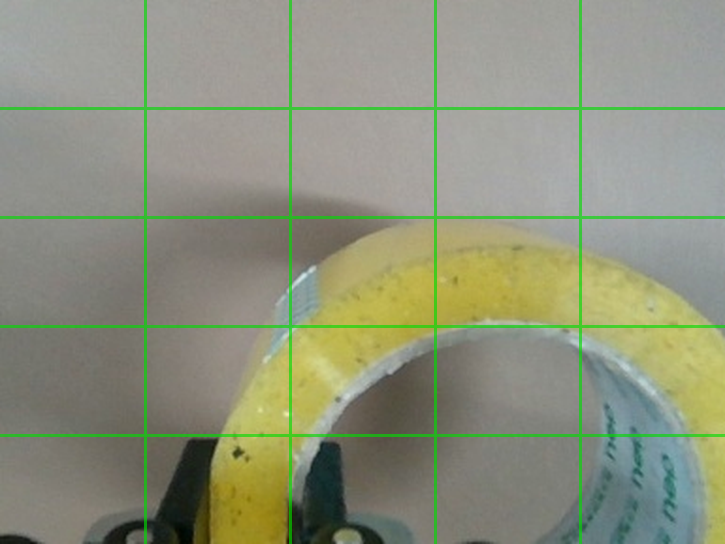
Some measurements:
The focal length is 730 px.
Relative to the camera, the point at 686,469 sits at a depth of 146 mm.
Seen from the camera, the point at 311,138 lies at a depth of 230 mm.
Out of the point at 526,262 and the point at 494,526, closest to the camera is the point at 526,262.
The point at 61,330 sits 227 mm from the camera.
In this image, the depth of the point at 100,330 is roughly 229 mm.
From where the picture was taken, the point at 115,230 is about 225 mm away.
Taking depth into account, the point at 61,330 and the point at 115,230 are 37 mm apart.
